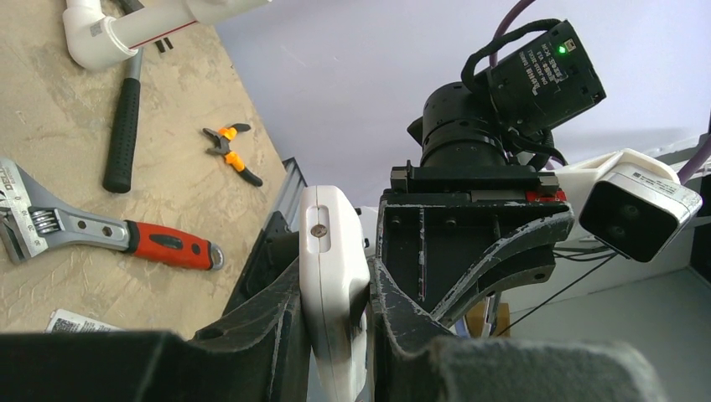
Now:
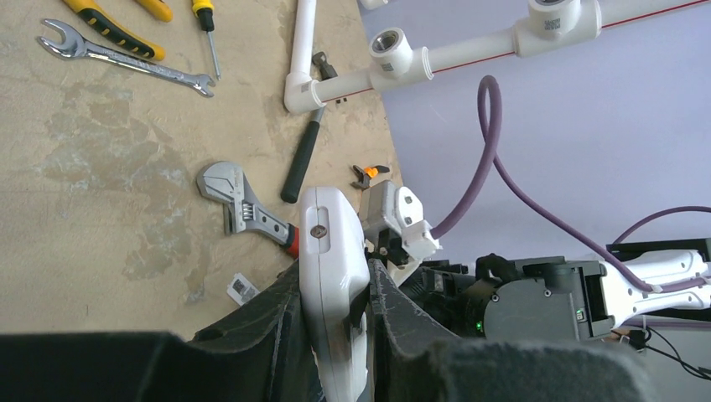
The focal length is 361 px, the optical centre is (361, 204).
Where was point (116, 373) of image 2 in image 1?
on the gripper
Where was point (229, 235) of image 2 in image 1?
[21, 263]
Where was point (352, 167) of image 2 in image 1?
[202, 131]
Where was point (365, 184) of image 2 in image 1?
[225, 149]
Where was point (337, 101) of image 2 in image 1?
[160, 49]
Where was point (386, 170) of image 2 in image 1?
[247, 128]
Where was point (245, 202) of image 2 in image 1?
[36, 209]
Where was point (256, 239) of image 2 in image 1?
[77, 255]
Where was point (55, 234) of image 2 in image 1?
out of view
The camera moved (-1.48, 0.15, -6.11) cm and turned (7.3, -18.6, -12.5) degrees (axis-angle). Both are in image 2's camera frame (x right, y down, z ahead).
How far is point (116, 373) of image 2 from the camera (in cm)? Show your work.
Match in image 1: it moves with the camera, so can't triangulate
Estimated depth ~ 3.1 cm
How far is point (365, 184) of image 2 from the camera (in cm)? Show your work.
Match in image 1: (225, 149)
Lens distortion: small
Corrected for the turn = (225, 149) rotated by (-7.3, 18.6, 12.5) degrees = (357, 184)
Shift in x = 357 - 365 = -8 px, too small to triangulate
Estimated depth ~ 60.5 cm
